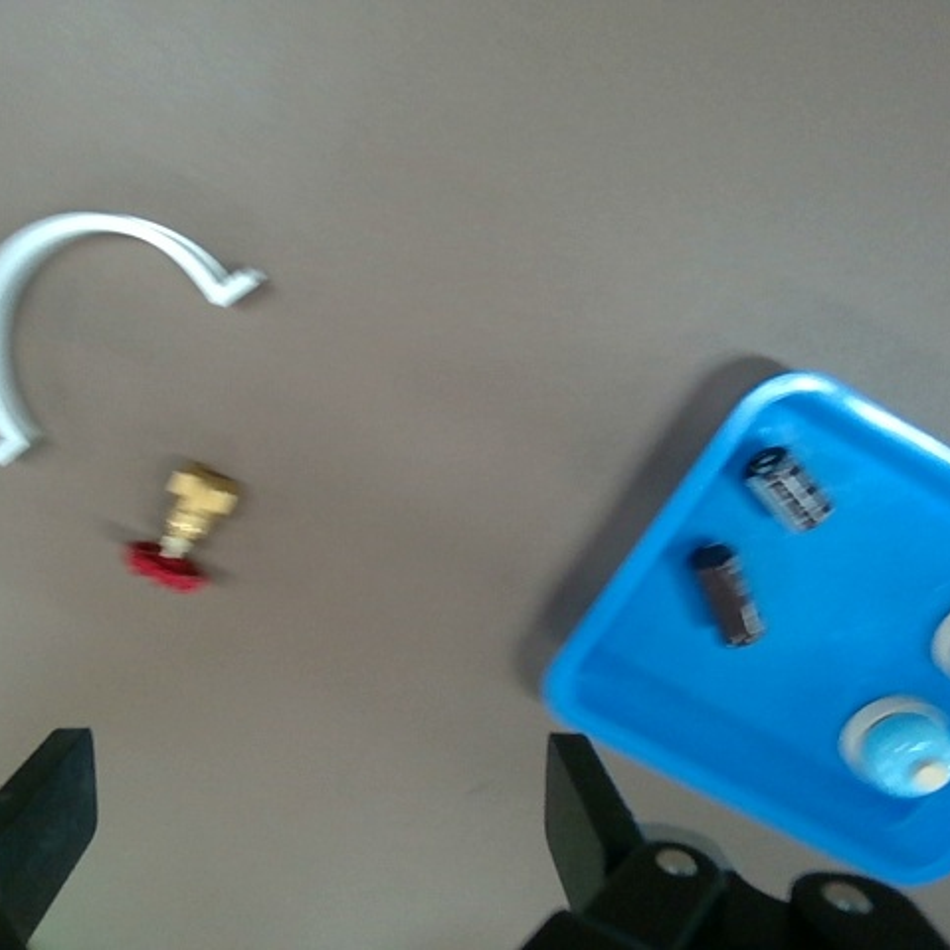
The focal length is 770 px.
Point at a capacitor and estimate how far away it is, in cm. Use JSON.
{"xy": [778, 479], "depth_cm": 44.4}
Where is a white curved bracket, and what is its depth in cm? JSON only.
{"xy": [16, 258], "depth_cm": 42.8}
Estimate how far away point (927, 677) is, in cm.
51.2
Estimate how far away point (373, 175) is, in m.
0.426
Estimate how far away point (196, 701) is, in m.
0.540
